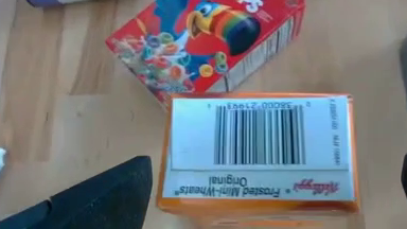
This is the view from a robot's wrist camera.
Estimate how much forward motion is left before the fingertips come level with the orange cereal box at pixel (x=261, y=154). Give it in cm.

Around 1.1cm forward.

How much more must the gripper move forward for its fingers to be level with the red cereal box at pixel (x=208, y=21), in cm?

13.9cm ahead.

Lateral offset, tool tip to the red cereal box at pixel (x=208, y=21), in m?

Something like 0.040m to the left.

